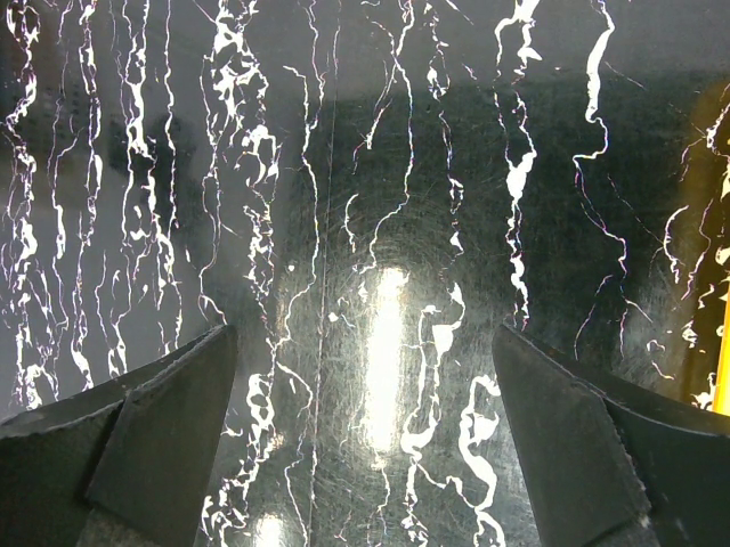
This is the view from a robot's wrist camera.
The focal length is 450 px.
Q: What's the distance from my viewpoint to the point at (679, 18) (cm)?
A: about 22.7 centimetres
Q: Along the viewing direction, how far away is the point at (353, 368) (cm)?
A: about 31.7 centimetres
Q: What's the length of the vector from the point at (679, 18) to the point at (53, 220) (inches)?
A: about 20.7 inches
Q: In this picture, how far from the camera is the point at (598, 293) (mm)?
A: about 251 millimetres
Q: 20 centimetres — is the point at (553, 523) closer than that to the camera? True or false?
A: true
